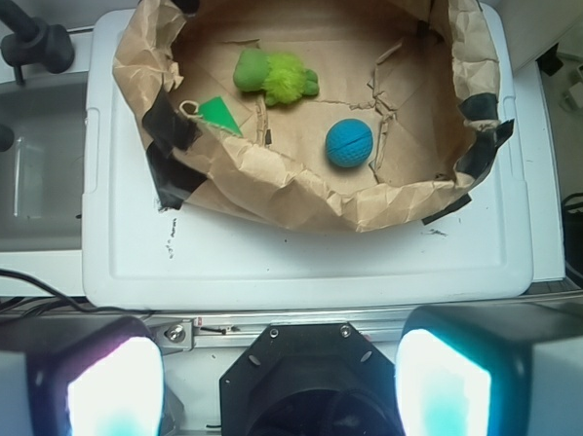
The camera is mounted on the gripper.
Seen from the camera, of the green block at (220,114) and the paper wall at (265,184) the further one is the green block.
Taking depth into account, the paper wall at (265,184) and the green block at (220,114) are 129 mm apart.
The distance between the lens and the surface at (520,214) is 304 mm.
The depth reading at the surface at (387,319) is 287 mm.
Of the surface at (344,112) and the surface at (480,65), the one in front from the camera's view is the surface at (480,65).
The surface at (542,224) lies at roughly 306 mm from the camera.
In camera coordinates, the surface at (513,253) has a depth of 300 mm.
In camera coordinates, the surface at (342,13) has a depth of 300 mm.
